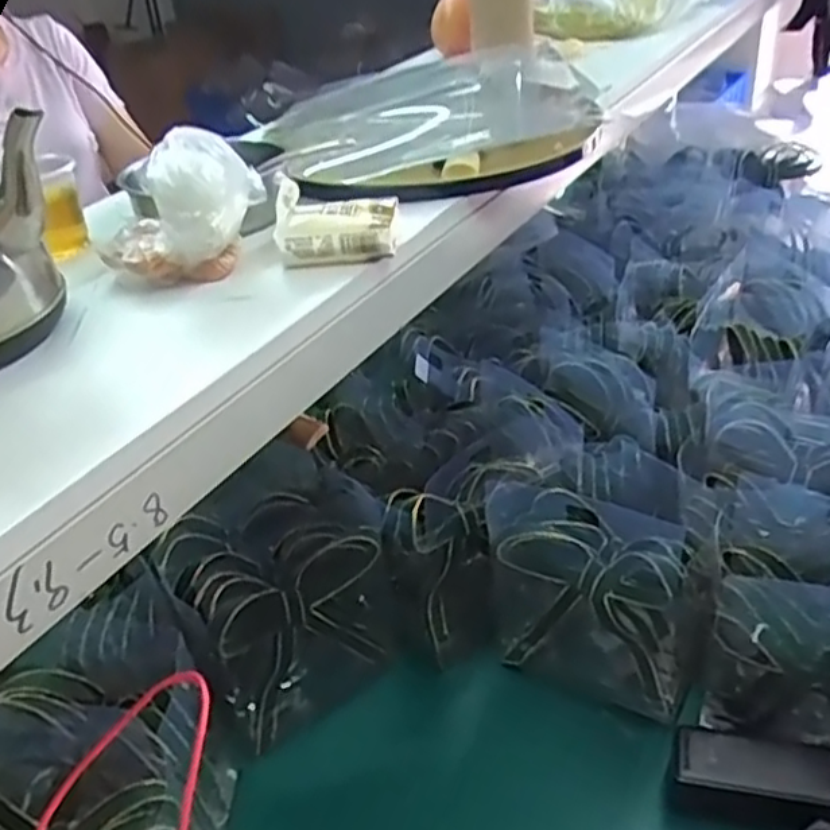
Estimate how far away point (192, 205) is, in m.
0.498
